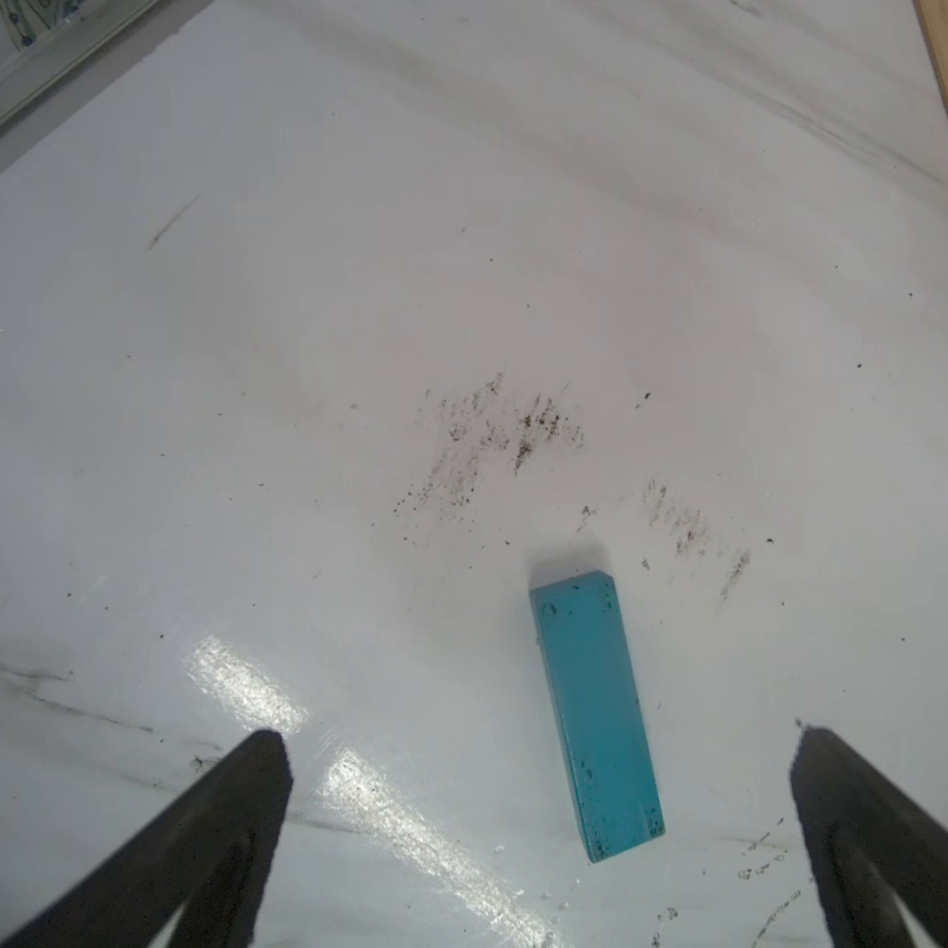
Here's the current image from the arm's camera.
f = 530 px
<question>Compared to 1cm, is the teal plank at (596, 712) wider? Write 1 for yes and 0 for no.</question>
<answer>1</answer>
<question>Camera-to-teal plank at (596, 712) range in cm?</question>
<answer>18.6cm or so.</answer>
